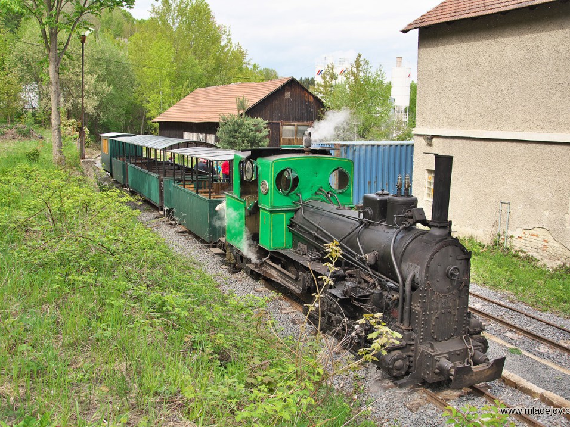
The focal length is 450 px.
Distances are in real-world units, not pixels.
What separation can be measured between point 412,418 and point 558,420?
5.25 ft

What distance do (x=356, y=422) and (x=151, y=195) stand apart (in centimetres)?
1275

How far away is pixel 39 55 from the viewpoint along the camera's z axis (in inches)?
1395

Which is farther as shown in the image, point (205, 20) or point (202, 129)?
point (205, 20)

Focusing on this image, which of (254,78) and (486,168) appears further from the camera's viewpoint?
(254,78)

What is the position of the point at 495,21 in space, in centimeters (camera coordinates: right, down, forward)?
(511, -468, 1089)

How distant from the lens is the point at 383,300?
18.4ft

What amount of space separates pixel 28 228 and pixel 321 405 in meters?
4.89

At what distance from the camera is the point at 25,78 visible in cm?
3548

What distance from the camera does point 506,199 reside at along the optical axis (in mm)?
10865

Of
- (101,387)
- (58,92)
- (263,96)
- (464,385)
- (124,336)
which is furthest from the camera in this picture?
(263,96)

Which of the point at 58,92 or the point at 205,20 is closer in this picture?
the point at 58,92

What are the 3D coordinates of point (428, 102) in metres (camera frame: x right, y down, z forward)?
(4.17, -3.22, 13.00)

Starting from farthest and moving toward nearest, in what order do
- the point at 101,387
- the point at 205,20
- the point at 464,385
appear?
the point at 205,20
the point at 464,385
the point at 101,387

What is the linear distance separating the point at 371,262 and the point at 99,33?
53649 mm

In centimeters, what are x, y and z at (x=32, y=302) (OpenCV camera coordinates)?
(-258, 91, 455)

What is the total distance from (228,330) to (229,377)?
967 mm

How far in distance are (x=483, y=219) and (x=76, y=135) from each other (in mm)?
19512

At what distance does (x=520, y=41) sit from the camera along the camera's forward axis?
10.4m

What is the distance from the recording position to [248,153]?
849cm

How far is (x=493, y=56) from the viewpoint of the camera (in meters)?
11.0

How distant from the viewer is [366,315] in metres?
4.36

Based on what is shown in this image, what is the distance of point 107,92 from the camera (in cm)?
3755
